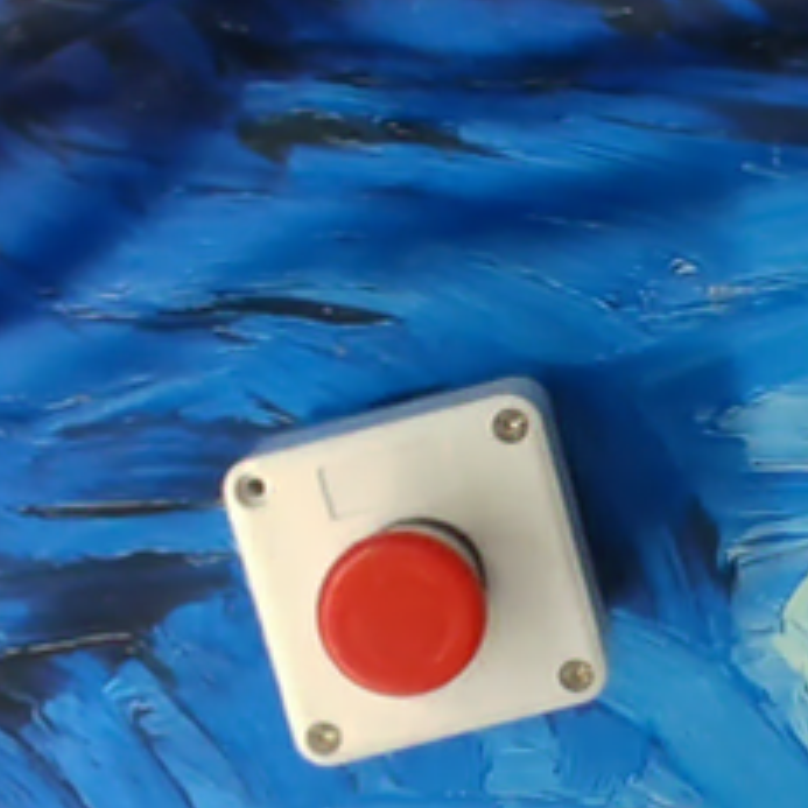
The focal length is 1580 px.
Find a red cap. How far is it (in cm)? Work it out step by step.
Pixel: (404, 592)
Edge pixels: (402, 526), (402, 694)
Apparent size = 694 - 526 = 168 px
Real size ≈ 3.4 cm
Distance = focal length × real size / apparent size = 1580 × 3.4 / 168 = 32.0 cm
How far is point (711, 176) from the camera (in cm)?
39.8
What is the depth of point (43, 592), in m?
0.419
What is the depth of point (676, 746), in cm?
42.2
